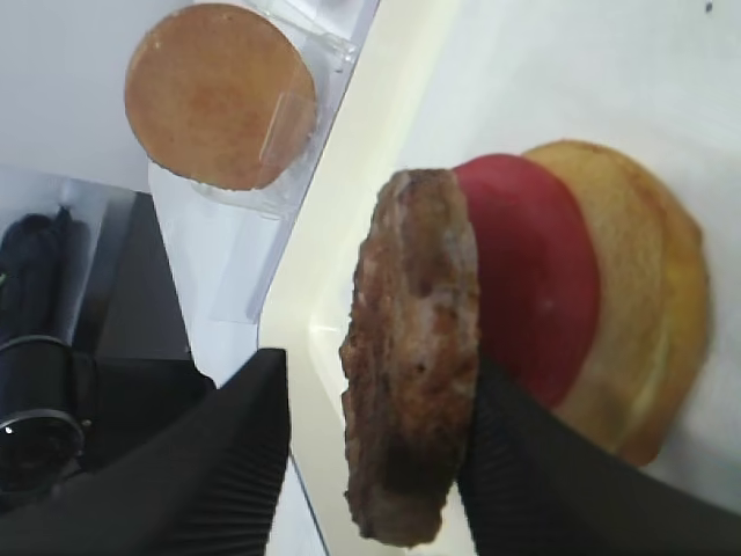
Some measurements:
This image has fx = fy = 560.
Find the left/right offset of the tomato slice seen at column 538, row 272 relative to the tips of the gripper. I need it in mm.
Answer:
right by 42 millimetres
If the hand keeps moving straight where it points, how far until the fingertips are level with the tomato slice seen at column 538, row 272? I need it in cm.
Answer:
2.7 centimetres
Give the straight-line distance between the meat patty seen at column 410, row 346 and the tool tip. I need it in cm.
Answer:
3.3 centimetres
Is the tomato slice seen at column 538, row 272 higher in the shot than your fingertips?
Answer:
yes
